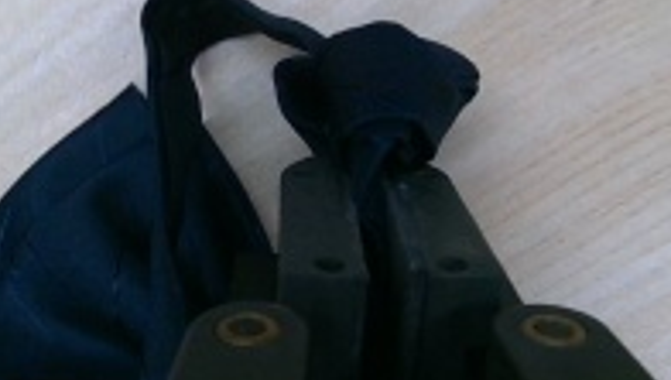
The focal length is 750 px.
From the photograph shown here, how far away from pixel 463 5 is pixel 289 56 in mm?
30

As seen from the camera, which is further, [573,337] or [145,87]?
[145,87]

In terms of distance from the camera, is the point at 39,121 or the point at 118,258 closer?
the point at 118,258

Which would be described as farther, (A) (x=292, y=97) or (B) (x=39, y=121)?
(B) (x=39, y=121)

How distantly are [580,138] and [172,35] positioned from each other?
65 millimetres

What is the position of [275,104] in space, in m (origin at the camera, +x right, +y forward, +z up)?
(-0.009, 0.106, 0.012)

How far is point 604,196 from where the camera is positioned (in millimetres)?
117

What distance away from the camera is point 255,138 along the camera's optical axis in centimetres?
10.5

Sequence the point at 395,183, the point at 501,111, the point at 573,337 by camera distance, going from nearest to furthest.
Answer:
the point at 573,337 < the point at 395,183 < the point at 501,111

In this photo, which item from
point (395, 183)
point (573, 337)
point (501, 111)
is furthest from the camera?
point (501, 111)

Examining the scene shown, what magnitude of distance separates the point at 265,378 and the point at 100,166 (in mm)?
50

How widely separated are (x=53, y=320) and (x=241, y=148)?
0.036 metres

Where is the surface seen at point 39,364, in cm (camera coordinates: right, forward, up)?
(-4.2, 10.3, -2.5)

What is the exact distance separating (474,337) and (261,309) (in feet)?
0.079

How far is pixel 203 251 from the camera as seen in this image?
10.3 cm

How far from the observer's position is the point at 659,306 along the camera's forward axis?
0.116m

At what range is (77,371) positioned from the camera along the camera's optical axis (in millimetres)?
104

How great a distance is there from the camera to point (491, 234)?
0.387 ft

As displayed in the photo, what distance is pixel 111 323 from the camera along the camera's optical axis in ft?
0.341

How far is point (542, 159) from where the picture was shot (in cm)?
11.8

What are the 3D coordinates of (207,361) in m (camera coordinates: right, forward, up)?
(-0.012, 0.070, -0.016)

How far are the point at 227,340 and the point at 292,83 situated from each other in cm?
4.4

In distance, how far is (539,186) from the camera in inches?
4.65
